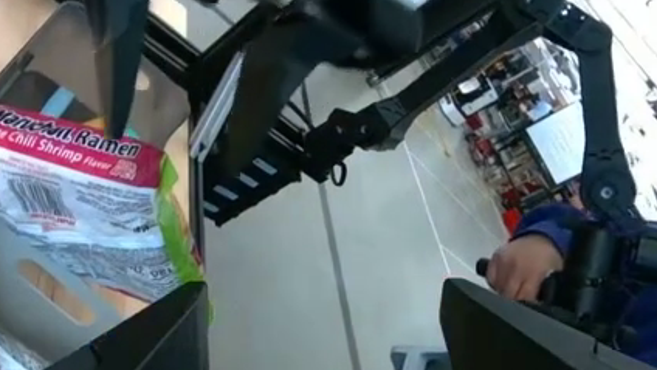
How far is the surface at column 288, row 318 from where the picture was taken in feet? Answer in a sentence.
The depth of the surface at column 288, row 318 is 6.5 feet.
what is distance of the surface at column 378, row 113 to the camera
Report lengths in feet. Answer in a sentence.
The distance from the camera to the surface at column 378, row 113 is 2.4 feet.
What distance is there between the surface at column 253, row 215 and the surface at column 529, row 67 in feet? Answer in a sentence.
From the surface at column 253, row 215 to the surface at column 529, row 67 it is 12.1 feet.
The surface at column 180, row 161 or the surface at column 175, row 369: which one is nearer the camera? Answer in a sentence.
For the surface at column 180, row 161 versus the surface at column 175, row 369, closer to the camera is the surface at column 175, row 369.
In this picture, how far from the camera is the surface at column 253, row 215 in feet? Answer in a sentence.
The camera is separated from the surface at column 253, row 215 by 7.0 feet.
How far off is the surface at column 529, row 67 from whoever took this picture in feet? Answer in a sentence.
By my estimate, the surface at column 529, row 67 is 15.9 feet from the camera.
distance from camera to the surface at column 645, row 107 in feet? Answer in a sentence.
The camera sees the surface at column 645, row 107 at a depth of 13.6 feet.
